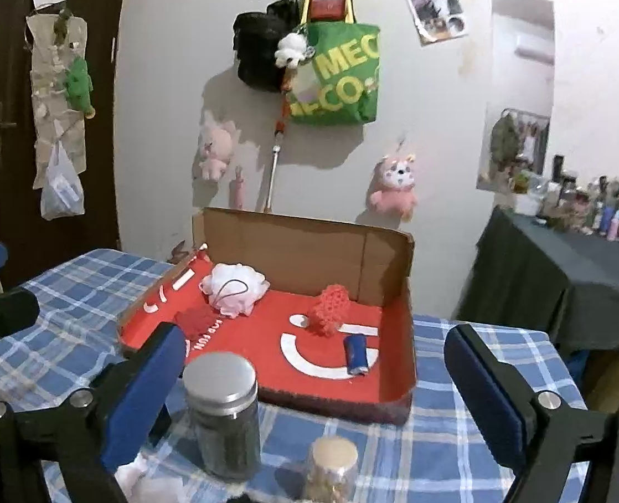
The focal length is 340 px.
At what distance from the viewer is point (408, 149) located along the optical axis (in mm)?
1252

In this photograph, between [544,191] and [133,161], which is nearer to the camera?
[544,191]

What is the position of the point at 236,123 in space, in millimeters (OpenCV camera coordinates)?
(-313, -541, 1365)

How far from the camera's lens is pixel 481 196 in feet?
4.099

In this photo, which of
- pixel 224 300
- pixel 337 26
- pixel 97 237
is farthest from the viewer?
pixel 97 237

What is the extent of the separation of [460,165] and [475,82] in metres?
0.341

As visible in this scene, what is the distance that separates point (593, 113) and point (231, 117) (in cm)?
158.7

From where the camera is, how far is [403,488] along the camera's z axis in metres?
0.262

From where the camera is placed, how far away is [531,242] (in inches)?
34.14

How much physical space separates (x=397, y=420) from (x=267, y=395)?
0.145 m

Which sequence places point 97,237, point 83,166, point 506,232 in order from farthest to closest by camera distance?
point 97,237 → point 83,166 → point 506,232

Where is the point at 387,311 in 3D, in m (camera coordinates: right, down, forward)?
(0.129, 0.100, 0.553)

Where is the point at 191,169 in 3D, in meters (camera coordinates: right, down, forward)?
(-0.550, -0.374, 1.491)

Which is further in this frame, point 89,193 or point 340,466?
point 89,193

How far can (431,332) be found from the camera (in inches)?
20.18

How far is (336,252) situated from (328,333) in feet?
0.444

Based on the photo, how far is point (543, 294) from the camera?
73.9cm

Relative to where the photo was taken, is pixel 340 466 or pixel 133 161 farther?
pixel 133 161

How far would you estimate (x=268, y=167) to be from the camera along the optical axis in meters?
1.406

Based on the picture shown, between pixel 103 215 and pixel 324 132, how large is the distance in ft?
4.002

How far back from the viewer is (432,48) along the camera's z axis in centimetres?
108.0

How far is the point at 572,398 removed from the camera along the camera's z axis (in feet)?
1.080

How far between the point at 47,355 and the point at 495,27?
5.313ft
